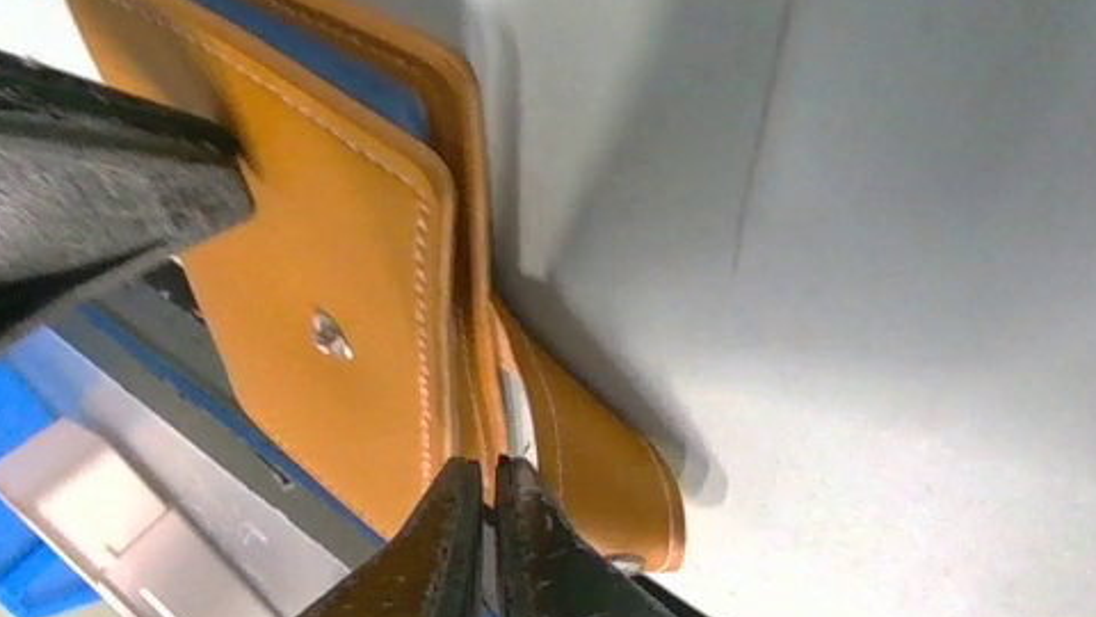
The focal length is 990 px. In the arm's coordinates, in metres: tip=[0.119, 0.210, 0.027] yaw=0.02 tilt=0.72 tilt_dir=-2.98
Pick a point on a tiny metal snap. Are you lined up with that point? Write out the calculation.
Tiny metal snap: at (325, 330)
Where the gripper would land if it went straight down: (528, 429)
Gap right in the picture: about -0.036 m
Gap up in the picture: about 0.003 m
Picture right, in the arm's axes = (cos(yaw), sin(yaw)) = (cos(0.02), sin(0.02)) = (1.000, 0.020)
Picture up, in the arm's axes = (-sin(yaw), cos(yaw)) = (-0.020, 1.000)
Move = gap right * picture right + gap up * picture up = -0.036 * (1.000, 0.020) + 0.003 * (-0.020, 1.000) = (-0.036, 0.002) m
Target = tip + move = (0.119, 0.210) + (-0.036, 0.002) = (0.083, 0.212) m
Length of the move = sqrt((-0.036)^2 + 0.002^2) = 0.036 m
Lined up (within 0.02 m)? 0.036 >= 0.02, so no
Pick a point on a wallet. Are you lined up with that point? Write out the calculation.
Wallet: at (393, 378)
Where the gripper would land if it went straight down: (528, 429)
Gap right in the picture: about -0.020 m
Gap up in the picture: about 0.004 m
Picture right, in the arm's axes = (cos(yaw), sin(yaw)) = (cos(0.02), sin(0.02)) = (1.000, 0.020)
Picture up, in the arm's axes = (-sin(yaw), cos(yaw)) = (-0.020, 1.000)
Move = gap right * picture right + gap up * picture up = -0.020 * (1.000, 0.020) + 0.004 * (-0.020, 1.000) = (-0.020, 0.004) m
Target = tip + move = (0.119, 0.210) + (-0.020, 0.004) = (0.099, 0.214) m
Length of the move = sqrt((-0.020)^2 + 0.004^2) = 0.02040 m
Lined up (within 0.02 m)? 0.02040 >= 0.02, so no
